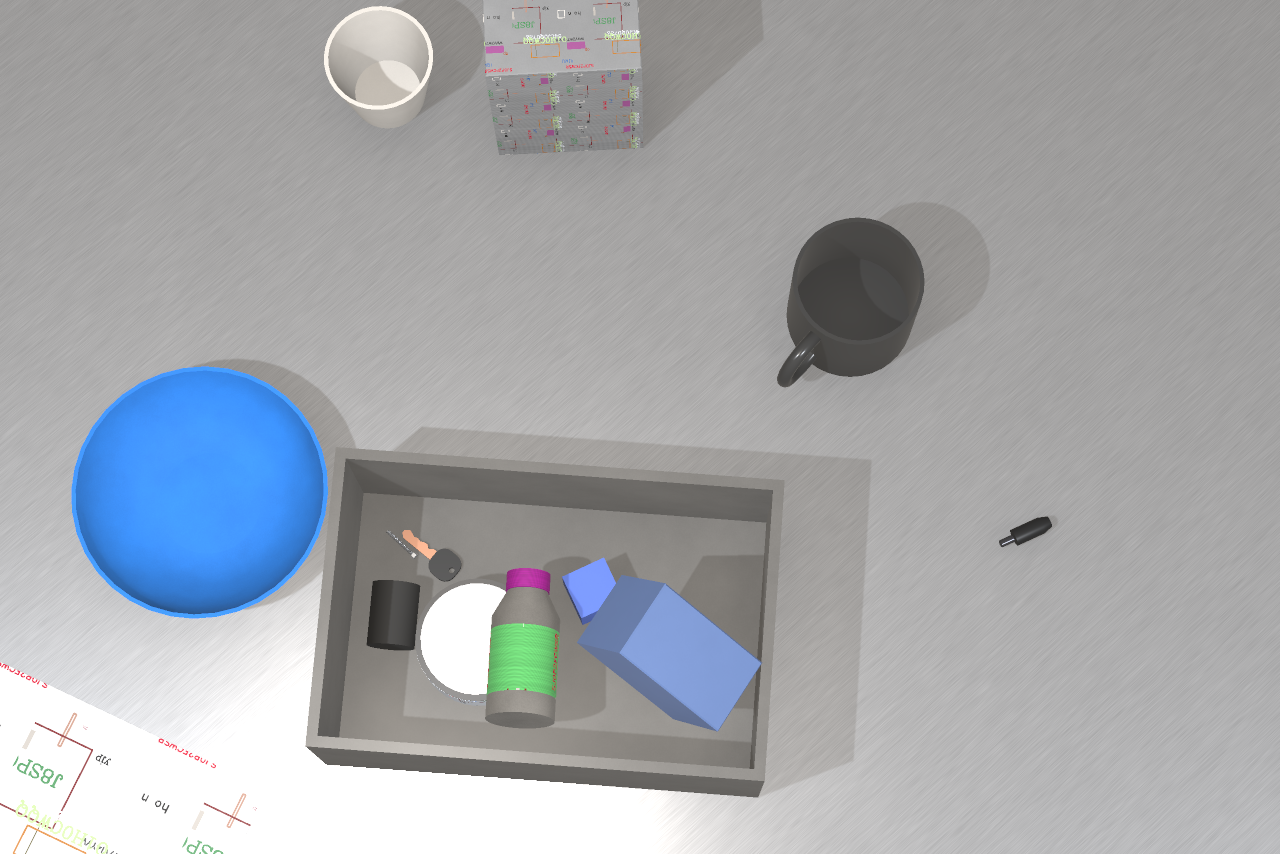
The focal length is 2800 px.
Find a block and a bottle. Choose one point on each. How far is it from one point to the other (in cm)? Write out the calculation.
Block: pixel (669, 652), depth ≈ 180.3 cm
Bottle: pixel (523, 653), depth ≈ 187.1 cm
Offset across the image ≈ 9.7 cm
Depth offset = 187.1 − 180.3 = 6.8 cm
Total distance = √(offset across the image² + depth offset²) = √(9.7² + 6.8²) = 11.8 cm
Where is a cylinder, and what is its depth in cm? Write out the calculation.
Location: (393, 615)
Opposite edges: (390, 649), (396, 580)
Apparent span = √((396 − 390)² + (649 − 580)²) = 69 px
Real span ≈ 4.8 cm
Depth = focal length × real span / apparent span = 2800 × 4.8 / 69 = 194.8 cm
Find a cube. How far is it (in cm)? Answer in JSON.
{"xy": [589, 588], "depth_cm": 193.4}
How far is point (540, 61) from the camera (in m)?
1.875
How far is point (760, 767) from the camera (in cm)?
182.1
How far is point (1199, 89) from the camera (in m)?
2.047
